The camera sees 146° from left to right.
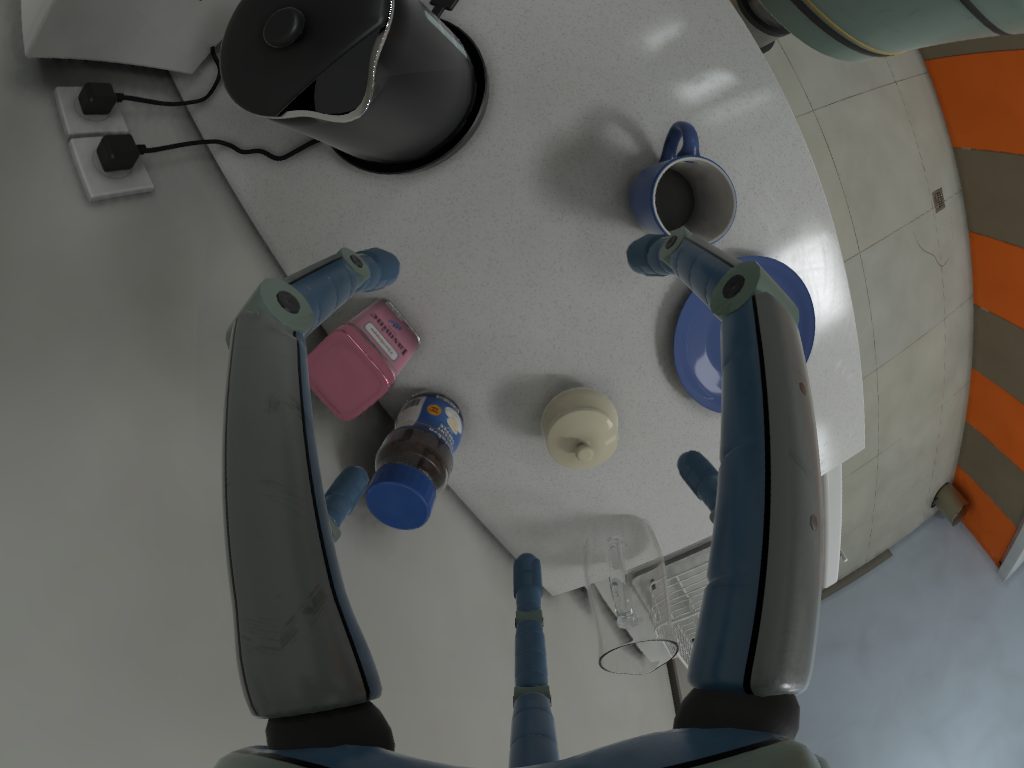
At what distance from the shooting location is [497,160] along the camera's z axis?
1.198ft

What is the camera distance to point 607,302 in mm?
425

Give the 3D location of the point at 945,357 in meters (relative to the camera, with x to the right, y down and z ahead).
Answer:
(2.369, -0.145, 1.276)

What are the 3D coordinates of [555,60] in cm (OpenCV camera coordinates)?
(4.4, -32.5, 31.3)

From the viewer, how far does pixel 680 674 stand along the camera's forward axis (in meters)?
1.224

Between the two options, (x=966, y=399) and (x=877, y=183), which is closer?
(x=877, y=183)

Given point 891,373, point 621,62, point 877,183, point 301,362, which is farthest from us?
point 891,373

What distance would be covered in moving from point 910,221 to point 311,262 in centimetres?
214.8

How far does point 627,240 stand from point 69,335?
50.8cm

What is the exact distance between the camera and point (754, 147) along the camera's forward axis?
332 millimetres

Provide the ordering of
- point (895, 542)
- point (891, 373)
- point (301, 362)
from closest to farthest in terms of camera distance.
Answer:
point (301, 362) → point (891, 373) → point (895, 542)

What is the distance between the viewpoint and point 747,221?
1.216 ft

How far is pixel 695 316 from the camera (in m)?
0.414

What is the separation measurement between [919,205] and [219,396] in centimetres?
231.5

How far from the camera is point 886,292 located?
119.4cm

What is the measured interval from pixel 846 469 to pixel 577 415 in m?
2.148

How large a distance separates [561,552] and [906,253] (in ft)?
6.342

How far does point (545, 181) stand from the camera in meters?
0.372

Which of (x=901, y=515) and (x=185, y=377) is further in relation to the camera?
(x=901, y=515)

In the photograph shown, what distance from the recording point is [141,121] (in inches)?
9.77

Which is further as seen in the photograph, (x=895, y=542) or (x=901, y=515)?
(x=895, y=542)

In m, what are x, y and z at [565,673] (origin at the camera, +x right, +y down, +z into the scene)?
(0.090, 0.489, 0.555)

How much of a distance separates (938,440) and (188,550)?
10.551 ft
